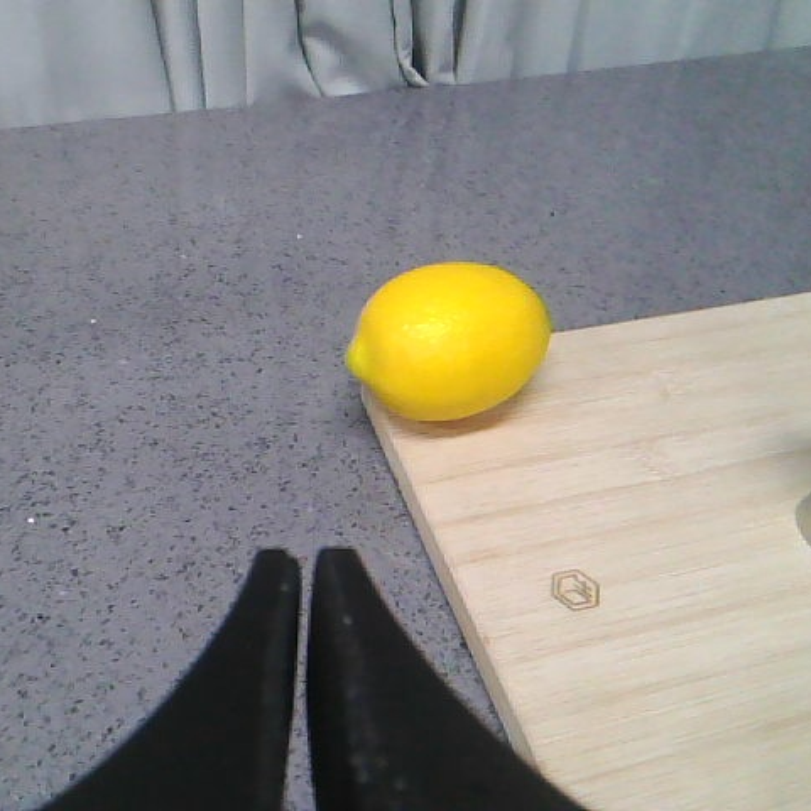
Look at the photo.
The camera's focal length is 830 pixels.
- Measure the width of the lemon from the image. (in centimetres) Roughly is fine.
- About 8 centimetres.
